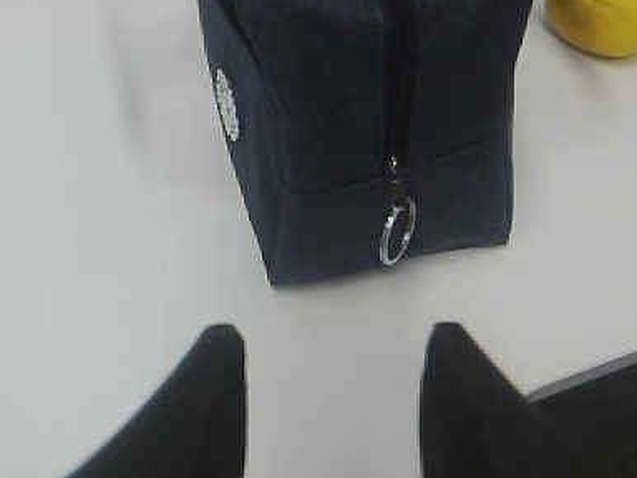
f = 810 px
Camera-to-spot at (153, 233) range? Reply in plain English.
Maybe 37.8 cm.
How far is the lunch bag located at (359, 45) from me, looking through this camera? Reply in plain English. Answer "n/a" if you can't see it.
25.3 cm or so.
